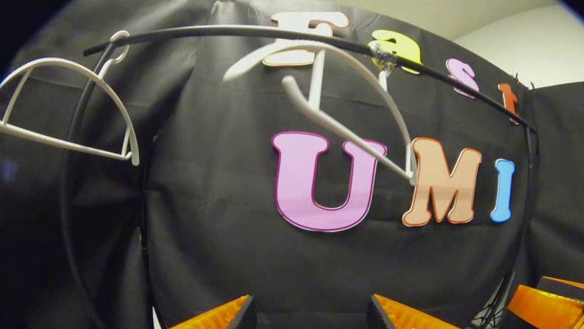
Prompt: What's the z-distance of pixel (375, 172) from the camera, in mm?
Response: It's 608 mm away.

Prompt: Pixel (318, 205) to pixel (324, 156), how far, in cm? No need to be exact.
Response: I get 15 cm.

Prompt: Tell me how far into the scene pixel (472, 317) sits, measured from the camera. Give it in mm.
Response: I'd estimate 545 mm.

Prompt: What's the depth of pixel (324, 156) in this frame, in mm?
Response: It's roughly 613 mm from the lens.

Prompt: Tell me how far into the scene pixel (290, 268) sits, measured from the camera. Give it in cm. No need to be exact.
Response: Somewhere near 55 cm.

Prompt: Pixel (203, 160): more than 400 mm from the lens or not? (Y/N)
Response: Y

